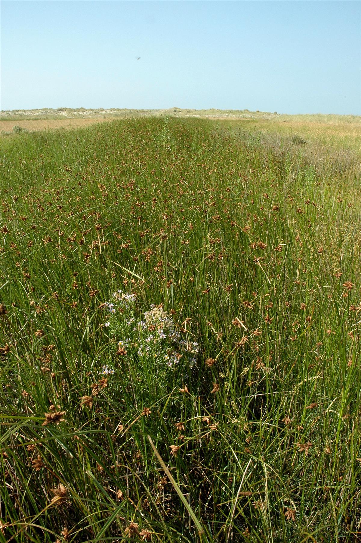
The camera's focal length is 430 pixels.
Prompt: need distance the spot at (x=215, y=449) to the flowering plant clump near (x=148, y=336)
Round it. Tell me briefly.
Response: Approximately 0.4 m.

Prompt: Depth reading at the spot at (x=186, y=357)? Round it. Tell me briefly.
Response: That's 1.5 m.

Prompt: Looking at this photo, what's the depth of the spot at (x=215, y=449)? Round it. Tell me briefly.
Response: Approximately 1.4 m.

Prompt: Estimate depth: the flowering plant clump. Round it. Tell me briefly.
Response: It's roughly 1.5 m from the lens.

